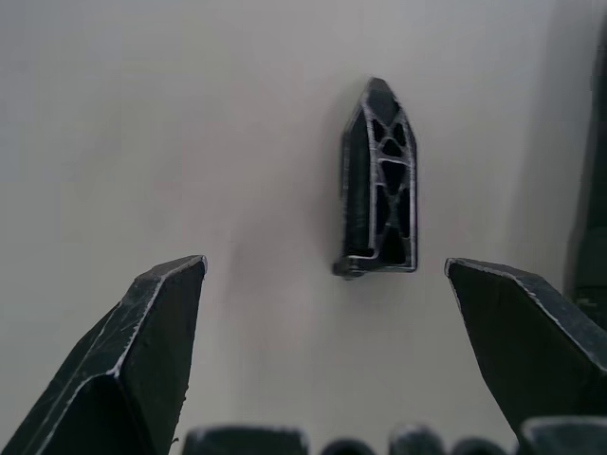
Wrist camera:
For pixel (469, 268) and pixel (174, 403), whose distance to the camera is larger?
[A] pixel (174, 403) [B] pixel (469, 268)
[B]

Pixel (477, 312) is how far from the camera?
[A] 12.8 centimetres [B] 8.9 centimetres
[B]

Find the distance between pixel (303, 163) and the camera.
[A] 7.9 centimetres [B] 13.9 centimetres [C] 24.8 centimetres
[B]

